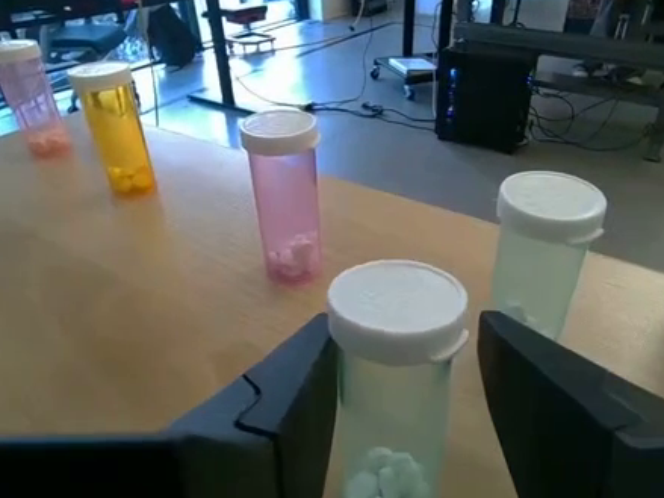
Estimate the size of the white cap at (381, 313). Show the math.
Real size ≈ 2.4 cm
Opposite edges: (328, 313), (465, 313)
Apparent size = 465 - 328 = 137 px
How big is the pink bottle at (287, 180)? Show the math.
Real size ≈ 6.6 cm
Opposite edges: (275, 109), (306, 280)
Apparent size = sqrt((306 - 275)^2 + (280 - 109)^2) = 174 px
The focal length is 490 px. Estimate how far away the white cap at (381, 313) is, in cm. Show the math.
Distance = focal length * real size / apparent size = 490 * 2.4 / 137 = 8.6 cm
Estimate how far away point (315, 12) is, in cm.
483.1
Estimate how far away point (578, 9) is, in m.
3.241
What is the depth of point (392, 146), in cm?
268.3
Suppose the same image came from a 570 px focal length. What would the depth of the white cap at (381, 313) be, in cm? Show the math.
Distance = focal length * real size / apparent size = 570 * 2.4 / 137 = 10.0 cm
